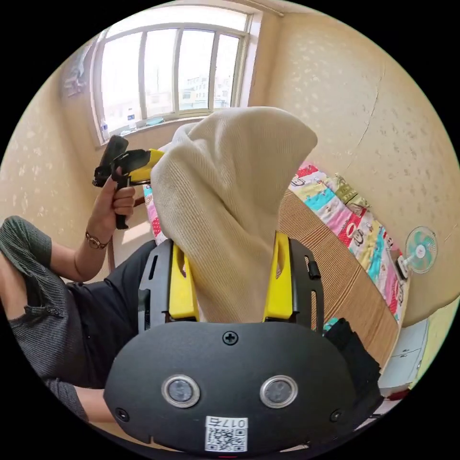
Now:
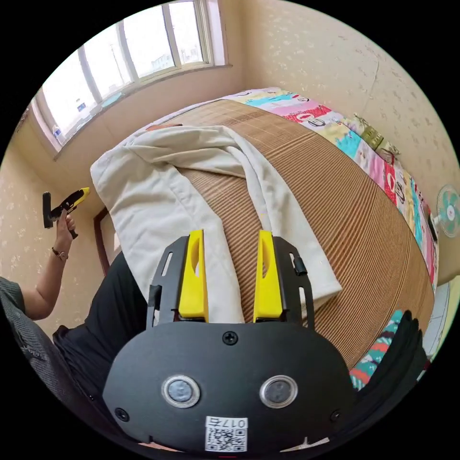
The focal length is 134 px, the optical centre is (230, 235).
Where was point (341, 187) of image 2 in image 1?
[295, 231]
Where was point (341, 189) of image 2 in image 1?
[294, 233]
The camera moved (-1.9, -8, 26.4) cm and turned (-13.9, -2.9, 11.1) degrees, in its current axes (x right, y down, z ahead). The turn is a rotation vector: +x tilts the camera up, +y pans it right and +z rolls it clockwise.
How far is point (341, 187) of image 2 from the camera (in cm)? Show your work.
Match in image 1: (295, 231)
Lens distortion: too large to triangulate
Depth by eye ≈ 33.2 cm
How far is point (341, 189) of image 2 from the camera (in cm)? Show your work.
Match in image 1: (294, 233)
Lens distortion: too large to triangulate
Depth by eye ≈ 32.7 cm
